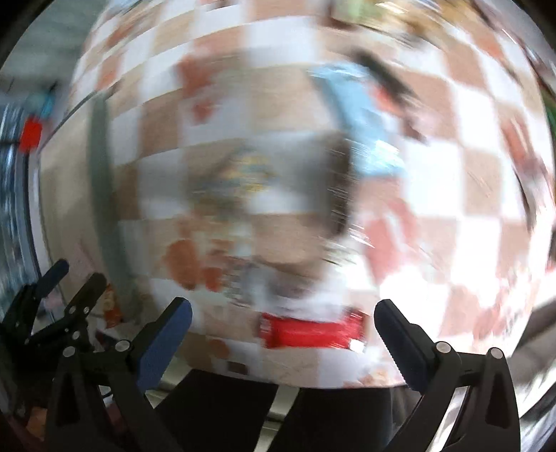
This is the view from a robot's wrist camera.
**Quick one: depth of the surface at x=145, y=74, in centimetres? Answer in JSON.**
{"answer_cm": 18.7}

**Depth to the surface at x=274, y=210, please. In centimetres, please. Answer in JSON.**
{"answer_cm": 19.3}

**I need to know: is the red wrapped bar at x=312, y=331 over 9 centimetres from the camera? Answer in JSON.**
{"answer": true}

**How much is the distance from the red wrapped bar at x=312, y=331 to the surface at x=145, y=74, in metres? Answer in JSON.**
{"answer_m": 0.359}

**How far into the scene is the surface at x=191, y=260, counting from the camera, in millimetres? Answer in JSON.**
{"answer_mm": 222}

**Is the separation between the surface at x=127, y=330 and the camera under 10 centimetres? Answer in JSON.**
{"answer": false}

